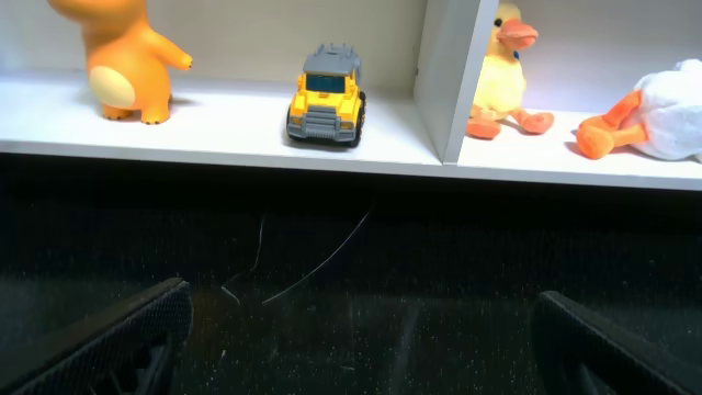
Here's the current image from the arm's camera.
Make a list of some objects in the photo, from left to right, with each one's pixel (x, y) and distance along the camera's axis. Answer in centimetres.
- orange dinosaur figurine: [127, 61], 29.7 cm
- yellow toy truck: [329, 103], 28.1 cm
- yellow duck plush toy: [500, 89], 34.1 cm
- white plush toy: [661, 117], 30.1 cm

